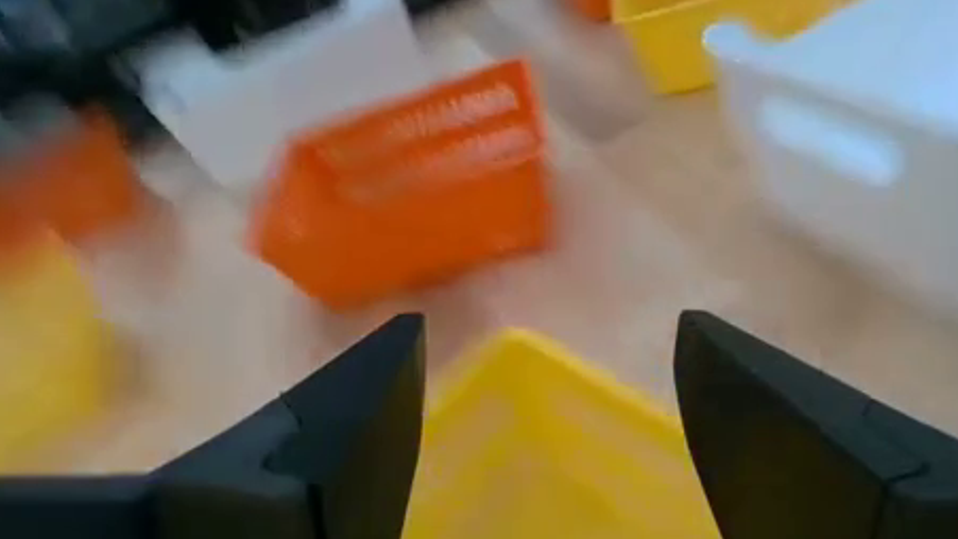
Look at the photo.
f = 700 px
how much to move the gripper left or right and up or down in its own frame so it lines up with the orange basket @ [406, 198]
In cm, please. Shift 4.7 cm left and 4.2 cm down.
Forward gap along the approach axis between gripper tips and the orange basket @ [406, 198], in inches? Around 7.9 in forward.
